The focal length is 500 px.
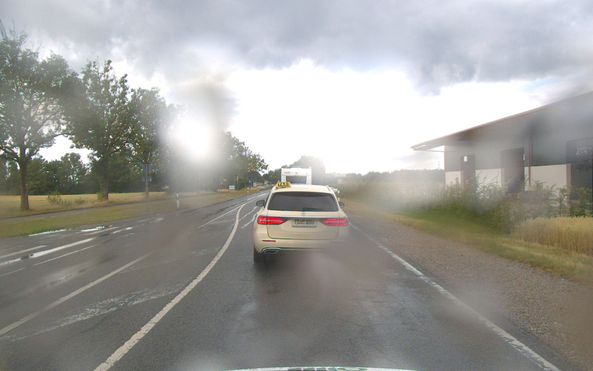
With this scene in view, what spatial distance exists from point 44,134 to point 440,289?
32832mm

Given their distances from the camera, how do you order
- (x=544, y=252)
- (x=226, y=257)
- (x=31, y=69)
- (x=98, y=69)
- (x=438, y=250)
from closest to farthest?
1. (x=226, y=257)
2. (x=544, y=252)
3. (x=438, y=250)
4. (x=31, y=69)
5. (x=98, y=69)

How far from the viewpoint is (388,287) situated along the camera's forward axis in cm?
759

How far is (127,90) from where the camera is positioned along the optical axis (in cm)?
4515

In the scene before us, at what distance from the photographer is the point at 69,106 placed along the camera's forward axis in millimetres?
30655

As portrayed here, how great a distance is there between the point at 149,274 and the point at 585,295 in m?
6.82

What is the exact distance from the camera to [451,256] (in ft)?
36.9

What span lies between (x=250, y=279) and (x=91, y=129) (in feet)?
94.4

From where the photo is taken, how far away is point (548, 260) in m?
10.2

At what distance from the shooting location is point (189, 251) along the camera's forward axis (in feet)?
37.0

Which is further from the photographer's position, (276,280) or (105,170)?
(105,170)

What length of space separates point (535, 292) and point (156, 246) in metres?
8.69

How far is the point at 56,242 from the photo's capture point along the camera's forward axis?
14.5m

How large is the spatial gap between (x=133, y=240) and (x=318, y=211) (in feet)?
24.2

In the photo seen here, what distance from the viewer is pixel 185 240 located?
1330cm

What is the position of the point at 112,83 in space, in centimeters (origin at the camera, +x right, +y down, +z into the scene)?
(-1674, -835, 4429)

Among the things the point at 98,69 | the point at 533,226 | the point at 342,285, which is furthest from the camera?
the point at 98,69

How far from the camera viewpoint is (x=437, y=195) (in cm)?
2775

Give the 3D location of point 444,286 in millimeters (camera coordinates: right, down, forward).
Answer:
(2177, 1499, 7563)

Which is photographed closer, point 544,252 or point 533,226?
point 544,252

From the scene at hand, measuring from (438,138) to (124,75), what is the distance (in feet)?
131

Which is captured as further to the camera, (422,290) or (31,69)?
(31,69)

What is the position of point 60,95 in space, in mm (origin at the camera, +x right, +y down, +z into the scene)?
(-14982, -5135, 31036)
